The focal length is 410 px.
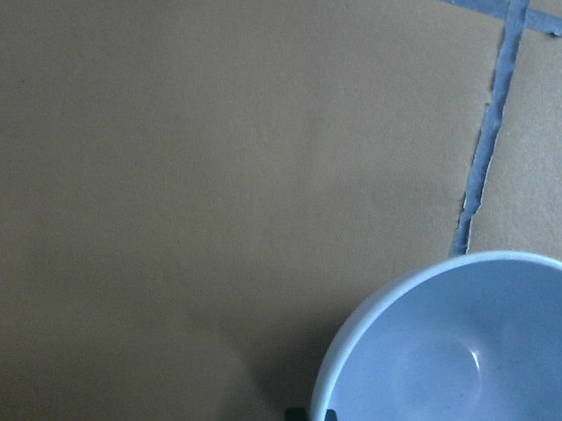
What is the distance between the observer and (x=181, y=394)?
0.191 m

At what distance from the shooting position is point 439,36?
0.661ft

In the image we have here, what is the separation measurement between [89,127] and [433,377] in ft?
0.632

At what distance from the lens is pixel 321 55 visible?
0.196m

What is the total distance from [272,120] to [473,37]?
107mm

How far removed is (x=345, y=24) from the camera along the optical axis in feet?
0.647

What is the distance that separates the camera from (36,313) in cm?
18.5

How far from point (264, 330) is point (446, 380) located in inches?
3.38

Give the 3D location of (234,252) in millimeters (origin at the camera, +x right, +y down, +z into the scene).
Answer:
(-22, 20, 193)

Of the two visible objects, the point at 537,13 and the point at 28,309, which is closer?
the point at 28,309

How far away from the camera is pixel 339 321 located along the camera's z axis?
19.8 centimetres

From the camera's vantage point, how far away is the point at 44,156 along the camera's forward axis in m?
0.185

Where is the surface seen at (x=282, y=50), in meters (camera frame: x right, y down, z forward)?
(0.001, -0.075, 0.195)

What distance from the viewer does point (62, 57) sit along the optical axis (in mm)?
186

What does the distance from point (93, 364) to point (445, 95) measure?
0.208m

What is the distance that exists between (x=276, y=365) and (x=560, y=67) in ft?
0.671

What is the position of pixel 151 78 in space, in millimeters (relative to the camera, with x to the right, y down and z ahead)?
(-59, -60, 189)

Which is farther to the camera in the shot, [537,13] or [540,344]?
[537,13]

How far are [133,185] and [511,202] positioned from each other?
0.183 m

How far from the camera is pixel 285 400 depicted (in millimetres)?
196
